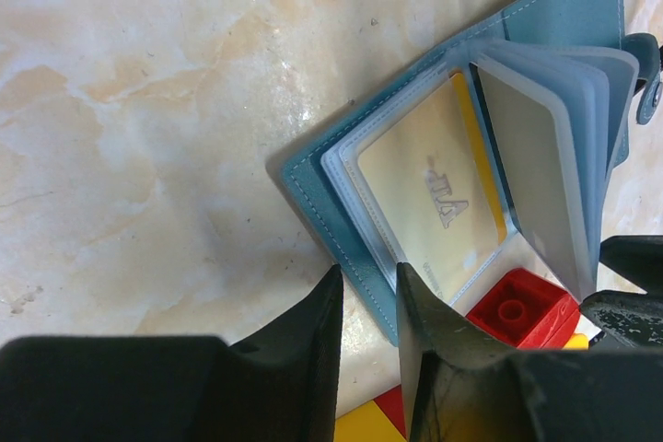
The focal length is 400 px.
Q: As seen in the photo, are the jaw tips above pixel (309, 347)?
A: Yes.
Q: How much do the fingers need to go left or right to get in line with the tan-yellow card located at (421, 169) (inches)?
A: Right by 0.7 inches.
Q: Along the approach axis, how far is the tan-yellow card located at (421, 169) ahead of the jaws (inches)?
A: 1.0 inches.
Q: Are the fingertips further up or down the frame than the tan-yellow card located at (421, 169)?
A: Down.
